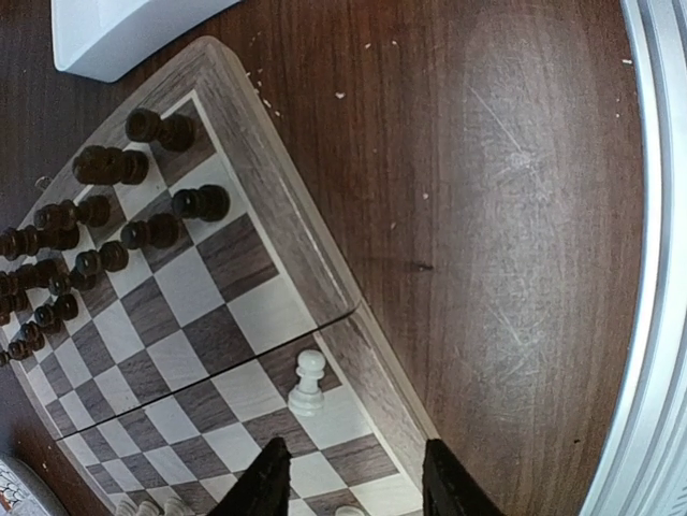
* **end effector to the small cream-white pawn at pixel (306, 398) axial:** 5.4 cm.
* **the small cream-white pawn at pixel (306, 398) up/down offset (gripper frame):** Down by 3.0 cm.
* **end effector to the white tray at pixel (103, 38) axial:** 9.3 cm.
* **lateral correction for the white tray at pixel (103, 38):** Left by 12.4 cm.
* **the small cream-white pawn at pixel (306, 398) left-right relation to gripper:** Left.
